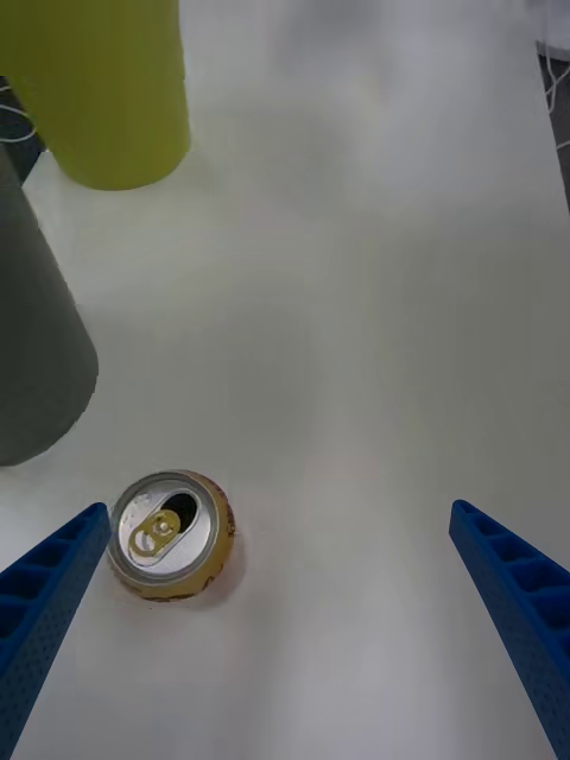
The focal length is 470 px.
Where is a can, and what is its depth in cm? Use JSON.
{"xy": [171, 534], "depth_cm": 22.1}
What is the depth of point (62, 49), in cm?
37.3
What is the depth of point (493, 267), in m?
0.469
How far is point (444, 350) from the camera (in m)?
0.421
